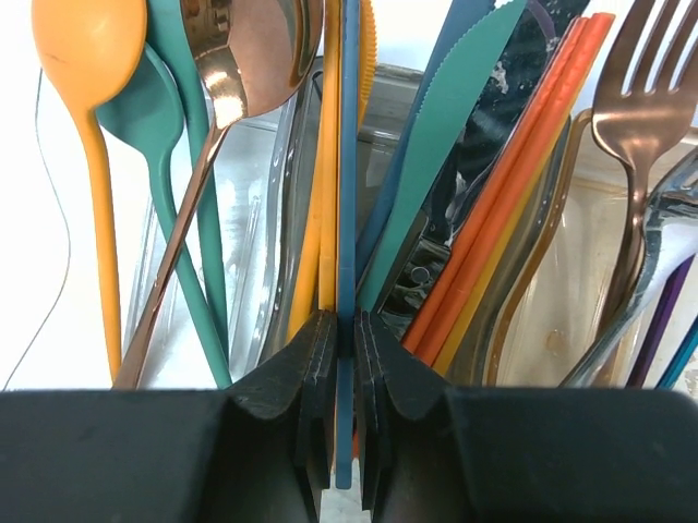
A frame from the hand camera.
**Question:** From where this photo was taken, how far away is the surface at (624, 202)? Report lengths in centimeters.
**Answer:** I'd estimate 18.4 cm.

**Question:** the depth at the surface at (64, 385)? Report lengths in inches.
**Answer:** 8.2 in, roughly.

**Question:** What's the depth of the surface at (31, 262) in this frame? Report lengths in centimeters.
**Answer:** About 20.4 cm from the camera.

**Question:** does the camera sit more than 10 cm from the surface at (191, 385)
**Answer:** Yes

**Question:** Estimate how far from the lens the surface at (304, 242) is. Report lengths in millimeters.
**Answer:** Its depth is about 137 mm.

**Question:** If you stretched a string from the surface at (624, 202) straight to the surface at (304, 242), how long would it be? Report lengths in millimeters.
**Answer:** Approximately 143 mm.

